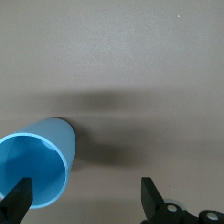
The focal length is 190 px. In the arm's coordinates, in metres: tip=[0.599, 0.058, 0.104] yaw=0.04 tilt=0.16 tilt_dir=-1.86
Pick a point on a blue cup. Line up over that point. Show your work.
Blue cup: at (30, 169)
Spot straight below the gripper: (96, 134)
Error right in the picture ≈ -0.082 m
Error up in the picture ≈ -0.030 m
Picture right, in the arm's axes = (cos(yaw), sin(yaw)) = (cos(0.04), sin(0.04)) = (0.999, 0.040)
Picture up, in the arm's axes = (-sin(yaw), cos(yaw)) = (-0.040, 0.999)
Move = error right · picture right + error up · picture up = -0.082 · (0.999, 0.040) + (-0.030) · (-0.040, 0.999) = (-0.081, -0.033) m
Goal = tip + move = (0.599, 0.058) + (-0.081, -0.033) = (0.518, 0.025) m
Length of the move = √((-0.081)² + (-0.033)²) = 0.087 m
Lined up to begin with (within 0.02 m)? 0.087 ≥ 0.02, so no
